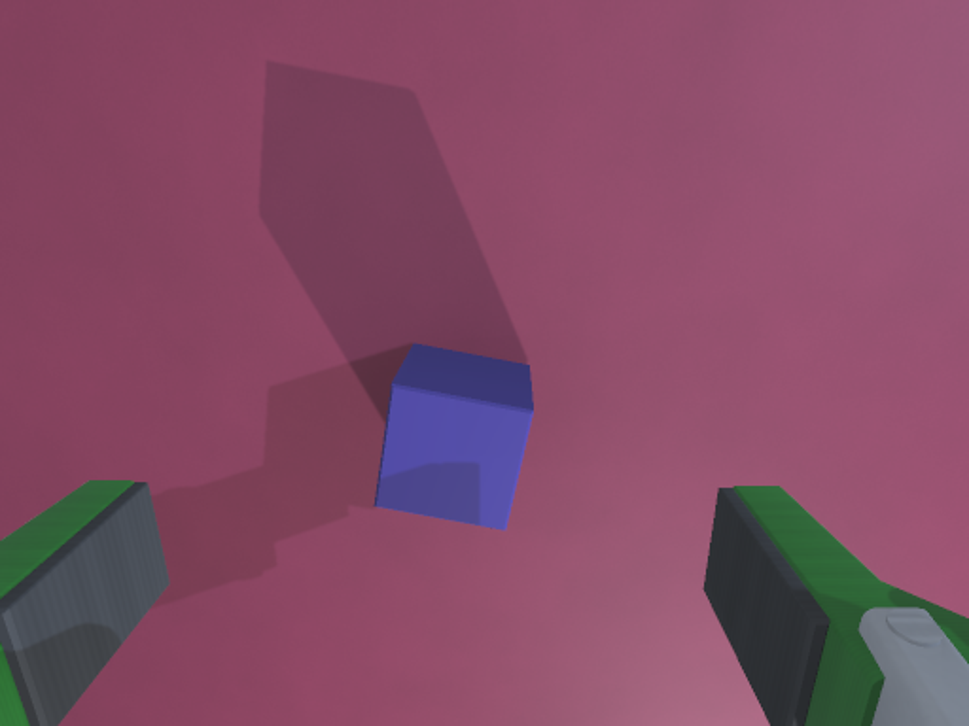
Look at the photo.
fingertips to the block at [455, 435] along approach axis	3.9 centimeters
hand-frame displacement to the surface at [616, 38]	Right by 3.7 centimeters, up by 8.5 centimeters, forward by 7.1 centimeters
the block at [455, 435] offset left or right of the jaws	Right by 0.1 centimeters
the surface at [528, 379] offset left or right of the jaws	Right by 1.9 centimeters
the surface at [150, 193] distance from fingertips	12.0 centimeters
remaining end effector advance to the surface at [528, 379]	5.9 centimeters
